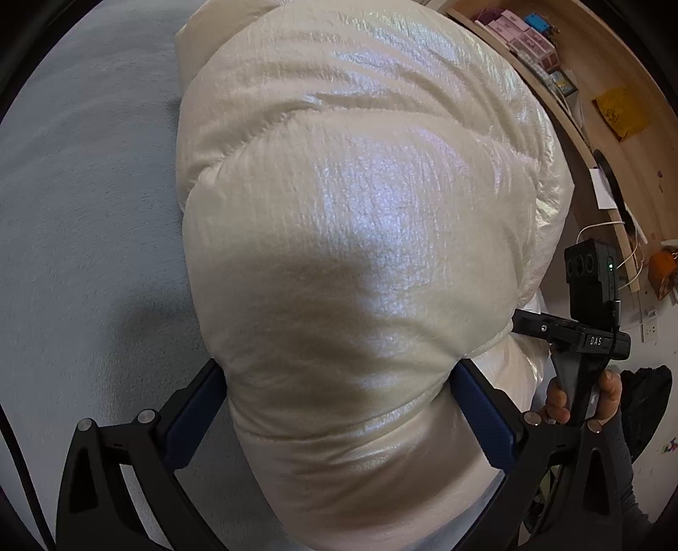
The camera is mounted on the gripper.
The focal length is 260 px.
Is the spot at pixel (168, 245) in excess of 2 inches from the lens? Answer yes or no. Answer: yes
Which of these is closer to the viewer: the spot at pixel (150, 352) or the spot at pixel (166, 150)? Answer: the spot at pixel (150, 352)
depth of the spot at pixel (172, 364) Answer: 3.5 inches
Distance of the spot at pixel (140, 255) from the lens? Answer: 3.6 inches
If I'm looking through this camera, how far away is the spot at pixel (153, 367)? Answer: 3.3 inches
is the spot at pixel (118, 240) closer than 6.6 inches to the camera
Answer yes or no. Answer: yes
